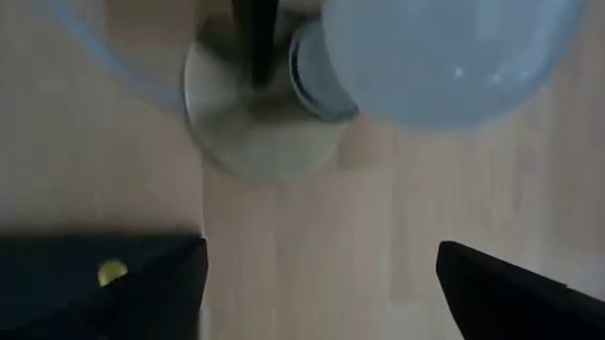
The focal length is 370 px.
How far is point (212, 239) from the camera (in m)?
0.204
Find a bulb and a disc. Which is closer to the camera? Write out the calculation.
Bulb: pixel (446, 53), depth ≈ 7.7 cm
Disc: pixel (260, 119), depth ≈ 20.8 cm
Comparison: 7.7 < 20.8
Closer to the camera: bulb
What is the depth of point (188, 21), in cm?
18.8
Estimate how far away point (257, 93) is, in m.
0.205
